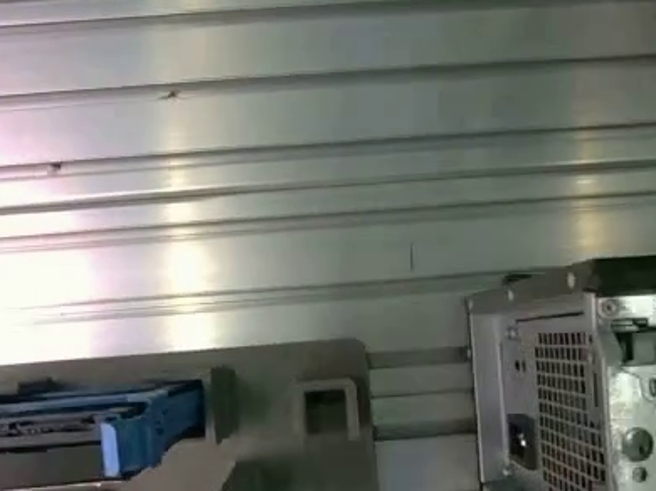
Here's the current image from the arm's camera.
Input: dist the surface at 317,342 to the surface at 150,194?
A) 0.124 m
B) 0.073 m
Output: A)
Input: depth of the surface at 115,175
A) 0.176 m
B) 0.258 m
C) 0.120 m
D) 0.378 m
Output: D)
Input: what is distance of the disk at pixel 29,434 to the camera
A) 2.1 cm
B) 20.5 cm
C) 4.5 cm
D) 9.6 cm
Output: B)
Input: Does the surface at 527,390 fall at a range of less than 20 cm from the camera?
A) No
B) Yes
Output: A)
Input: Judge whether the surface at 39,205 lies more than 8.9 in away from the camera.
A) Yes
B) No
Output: A)
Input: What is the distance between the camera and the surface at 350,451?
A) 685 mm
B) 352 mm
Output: B)
